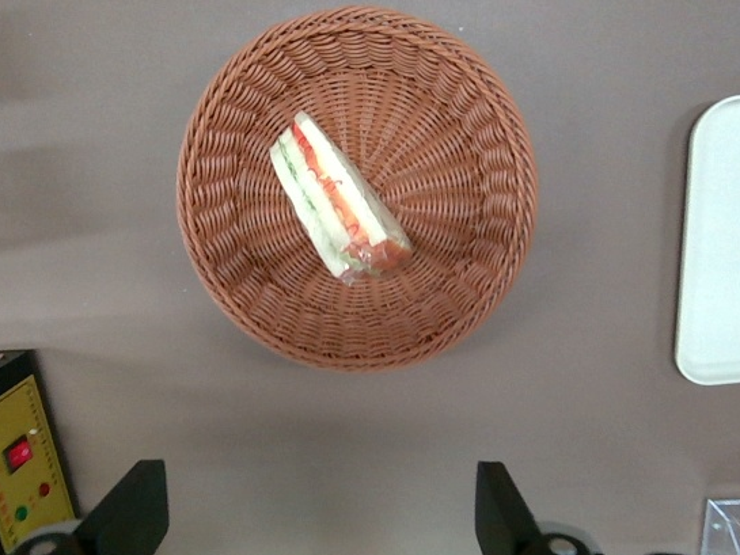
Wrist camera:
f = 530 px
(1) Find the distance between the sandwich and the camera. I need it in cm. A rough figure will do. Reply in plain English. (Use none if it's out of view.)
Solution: The camera is 38 cm from the sandwich.
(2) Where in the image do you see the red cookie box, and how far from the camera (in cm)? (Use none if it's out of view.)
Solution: none
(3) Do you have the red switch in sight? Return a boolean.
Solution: True
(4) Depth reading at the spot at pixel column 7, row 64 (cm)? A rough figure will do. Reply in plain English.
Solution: 46 cm or so.
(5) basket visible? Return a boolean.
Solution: True
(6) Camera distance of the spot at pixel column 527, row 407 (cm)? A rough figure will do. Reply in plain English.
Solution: Its depth is about 53 cm.
